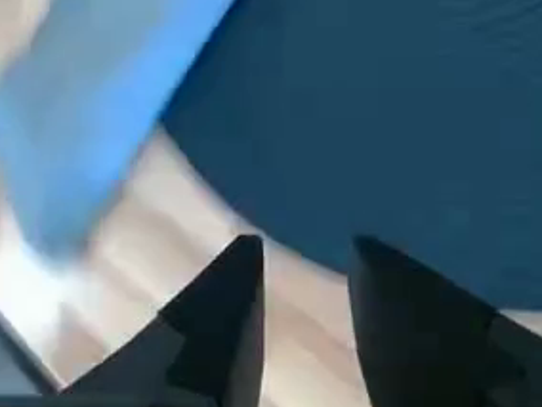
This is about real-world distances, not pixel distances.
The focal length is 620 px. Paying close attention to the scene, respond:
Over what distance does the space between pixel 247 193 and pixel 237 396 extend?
20.2 centimetres

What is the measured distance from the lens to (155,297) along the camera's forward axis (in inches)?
12.24

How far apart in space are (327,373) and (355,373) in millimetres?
13

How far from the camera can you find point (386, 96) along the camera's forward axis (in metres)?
0.221

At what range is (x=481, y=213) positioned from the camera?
0.658 ft

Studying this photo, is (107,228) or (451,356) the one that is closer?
(451,356)

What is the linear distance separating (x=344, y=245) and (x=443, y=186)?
0.046 meters

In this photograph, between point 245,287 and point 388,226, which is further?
point 388,226

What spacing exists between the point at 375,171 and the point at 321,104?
0.116 feet

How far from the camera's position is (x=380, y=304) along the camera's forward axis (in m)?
0.088

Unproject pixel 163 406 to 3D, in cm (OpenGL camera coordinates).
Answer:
(-0.6, -1.1, -3.6)

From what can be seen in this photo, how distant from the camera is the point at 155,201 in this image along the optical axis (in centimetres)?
30.8

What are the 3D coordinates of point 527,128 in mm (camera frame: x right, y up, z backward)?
(79, 23, -190)

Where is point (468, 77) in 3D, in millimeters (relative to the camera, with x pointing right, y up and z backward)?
(64, 41, -201)

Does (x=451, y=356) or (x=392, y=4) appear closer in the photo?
(x=451, y=356)

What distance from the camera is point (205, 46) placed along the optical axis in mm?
280

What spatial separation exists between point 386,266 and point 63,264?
0.309 metres

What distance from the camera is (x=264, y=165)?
10.24 inches

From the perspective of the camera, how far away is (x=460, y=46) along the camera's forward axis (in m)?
0.202

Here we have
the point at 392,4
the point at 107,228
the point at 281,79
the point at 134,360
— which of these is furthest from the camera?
the point at 107,228

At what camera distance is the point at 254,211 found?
0.264 metres

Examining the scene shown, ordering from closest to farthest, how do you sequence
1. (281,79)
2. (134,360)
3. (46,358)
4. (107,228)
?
(134,360), (281,79), (107,228), (46,358)
